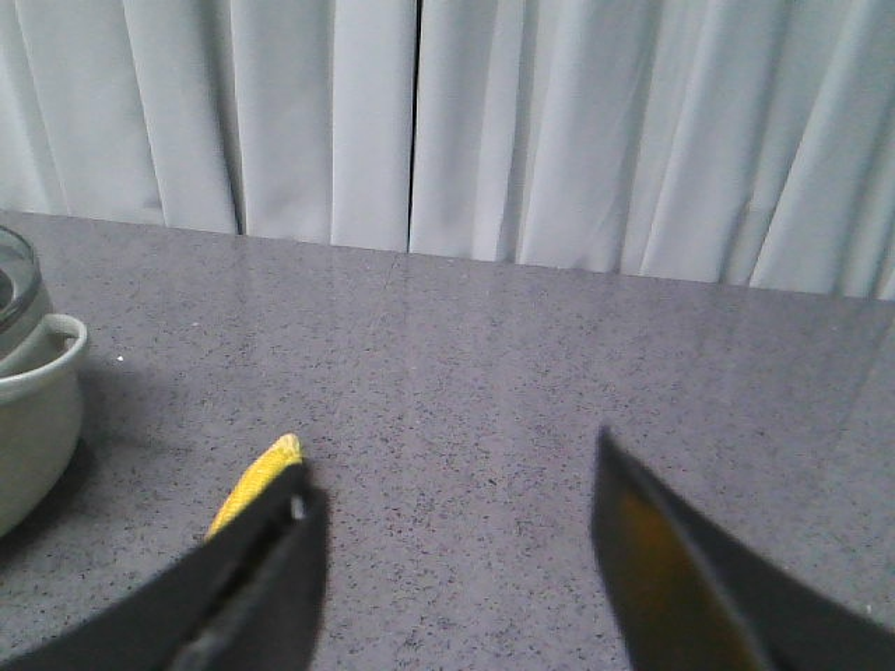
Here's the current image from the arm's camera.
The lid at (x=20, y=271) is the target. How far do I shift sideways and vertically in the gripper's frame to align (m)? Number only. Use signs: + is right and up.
-0.26, -0.05
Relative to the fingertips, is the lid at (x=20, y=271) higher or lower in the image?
higher
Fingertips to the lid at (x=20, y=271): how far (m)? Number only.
0.39
